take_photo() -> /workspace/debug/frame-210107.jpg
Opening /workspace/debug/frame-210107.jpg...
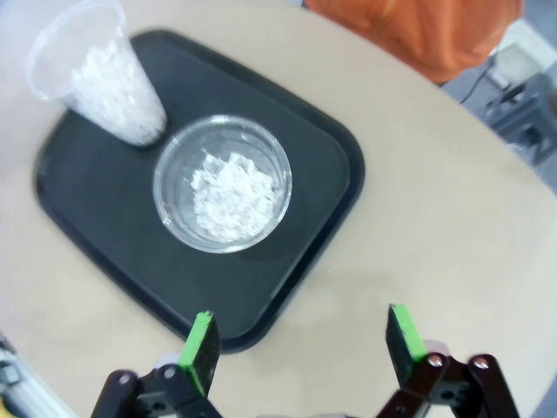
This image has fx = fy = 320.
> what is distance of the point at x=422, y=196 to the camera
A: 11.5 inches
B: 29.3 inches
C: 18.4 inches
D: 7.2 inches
A: 11.5 inches
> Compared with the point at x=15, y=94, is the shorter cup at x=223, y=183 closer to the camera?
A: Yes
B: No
A: Yes
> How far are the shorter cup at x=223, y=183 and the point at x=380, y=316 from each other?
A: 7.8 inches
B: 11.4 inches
A: 7.8 inches
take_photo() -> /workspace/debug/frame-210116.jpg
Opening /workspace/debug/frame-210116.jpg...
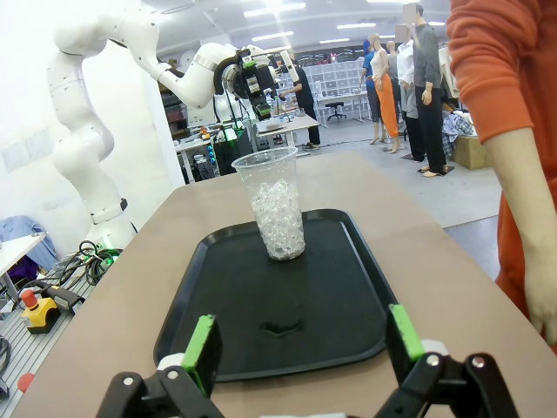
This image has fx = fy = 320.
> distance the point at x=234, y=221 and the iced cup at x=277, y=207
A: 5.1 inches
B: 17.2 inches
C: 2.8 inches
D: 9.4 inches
D: 9.4 inches
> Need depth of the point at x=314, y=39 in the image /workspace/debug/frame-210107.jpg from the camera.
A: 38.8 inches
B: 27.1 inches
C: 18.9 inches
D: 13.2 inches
D: 13.2 inches
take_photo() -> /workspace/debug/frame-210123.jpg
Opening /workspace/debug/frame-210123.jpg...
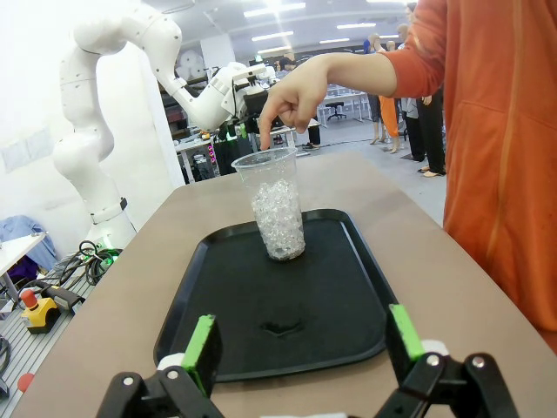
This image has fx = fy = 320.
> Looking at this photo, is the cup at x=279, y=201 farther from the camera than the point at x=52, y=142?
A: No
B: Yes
A: No
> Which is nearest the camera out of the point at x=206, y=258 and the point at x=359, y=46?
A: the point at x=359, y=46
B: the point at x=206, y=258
B: the point at x=206, y=258
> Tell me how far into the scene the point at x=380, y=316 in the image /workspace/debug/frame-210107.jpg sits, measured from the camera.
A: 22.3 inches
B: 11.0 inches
B: 11.0 inches
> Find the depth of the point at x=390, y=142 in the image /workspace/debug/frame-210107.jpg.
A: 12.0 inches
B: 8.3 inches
A: 12.0 inches
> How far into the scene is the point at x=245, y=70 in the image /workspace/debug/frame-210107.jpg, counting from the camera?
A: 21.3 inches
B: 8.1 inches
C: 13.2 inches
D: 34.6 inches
C: 13.2 inches
